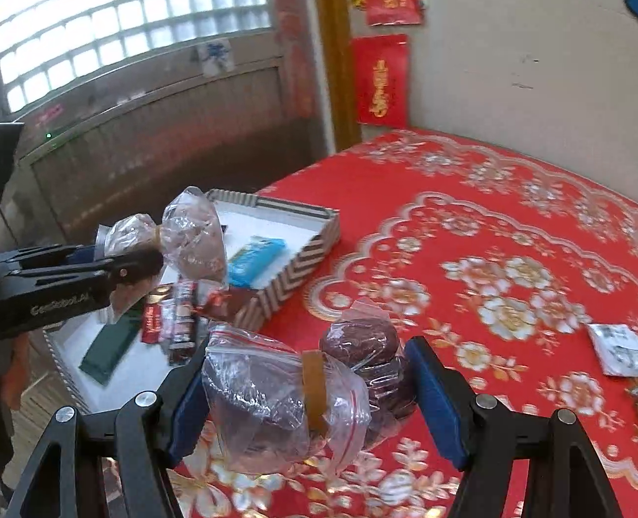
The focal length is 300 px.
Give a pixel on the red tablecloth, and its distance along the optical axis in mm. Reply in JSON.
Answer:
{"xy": [516, 221], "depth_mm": 350}

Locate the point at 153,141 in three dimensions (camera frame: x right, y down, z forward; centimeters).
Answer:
(-33.3, -24.0, 51.7)

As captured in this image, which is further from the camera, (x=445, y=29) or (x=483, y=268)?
(x=445, y=29)

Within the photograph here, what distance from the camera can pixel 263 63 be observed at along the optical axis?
602 mm

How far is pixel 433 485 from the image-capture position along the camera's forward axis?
14.6 centimetres

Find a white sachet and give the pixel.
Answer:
(619,349)

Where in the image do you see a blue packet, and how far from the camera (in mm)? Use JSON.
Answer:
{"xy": [255, 253], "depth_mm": 317}

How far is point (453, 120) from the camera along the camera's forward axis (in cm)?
62.9

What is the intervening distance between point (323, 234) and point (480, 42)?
1.935ft

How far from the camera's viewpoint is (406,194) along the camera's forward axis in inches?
16.94

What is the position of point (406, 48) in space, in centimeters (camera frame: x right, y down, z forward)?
(21.5, -51.6, 59.1)

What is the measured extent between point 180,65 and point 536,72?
2.400ft

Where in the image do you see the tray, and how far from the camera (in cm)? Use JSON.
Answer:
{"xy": [309, 260], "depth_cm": 30.6}

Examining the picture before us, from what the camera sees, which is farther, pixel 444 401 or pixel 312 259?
pixel 312 259

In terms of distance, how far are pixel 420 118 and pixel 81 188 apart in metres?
0.787

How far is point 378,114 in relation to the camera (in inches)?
29.36

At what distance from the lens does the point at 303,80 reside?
0.704 m

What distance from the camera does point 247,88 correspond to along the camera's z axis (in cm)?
61.2

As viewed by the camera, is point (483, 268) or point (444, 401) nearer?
point (444, 401)

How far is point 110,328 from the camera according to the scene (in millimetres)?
275

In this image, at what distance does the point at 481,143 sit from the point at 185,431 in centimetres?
72.7
